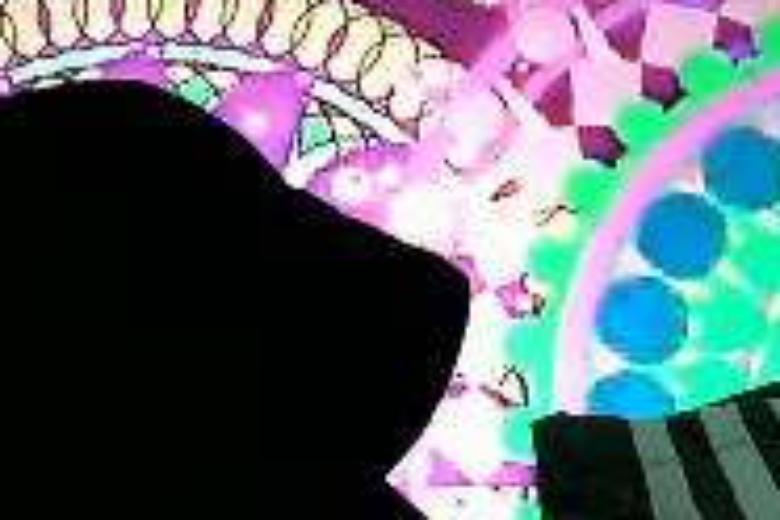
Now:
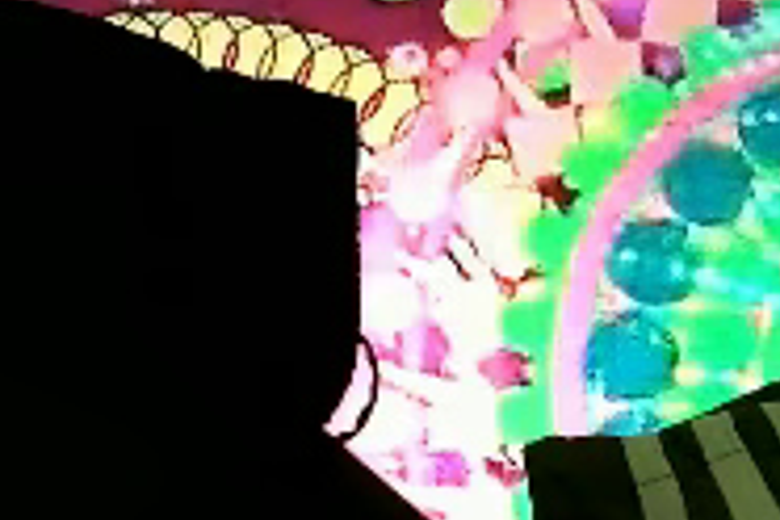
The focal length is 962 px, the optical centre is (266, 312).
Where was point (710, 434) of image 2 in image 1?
[717, 424]
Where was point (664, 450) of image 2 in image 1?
[672, 437]
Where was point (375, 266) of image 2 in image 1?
hidden
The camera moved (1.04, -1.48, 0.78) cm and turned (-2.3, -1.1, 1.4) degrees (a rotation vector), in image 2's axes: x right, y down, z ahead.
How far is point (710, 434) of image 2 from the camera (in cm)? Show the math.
In image 1: (717, 424)
Lens distortion: small
Corrected for the turn = (717, 424) rotated by (2.3, 1.1, -1.4) degrees = (740, 375)
Disparity in y = 375 − 434 = -59 px
Pixels from centre = 375 − 312 = 63 px
Depth = (focal length × move down − pixels from centre × move ahead) / disparity = (962 × (-1.48) − 63 × 0.78) / (-59) = (-1423.76 − 49.14) / (-59) = -1472.9 / (-59) = 25.0 cm
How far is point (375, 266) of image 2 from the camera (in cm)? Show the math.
In image 1: hidden, so can't triangulate
Estimated depth ≈ 36.3 cm
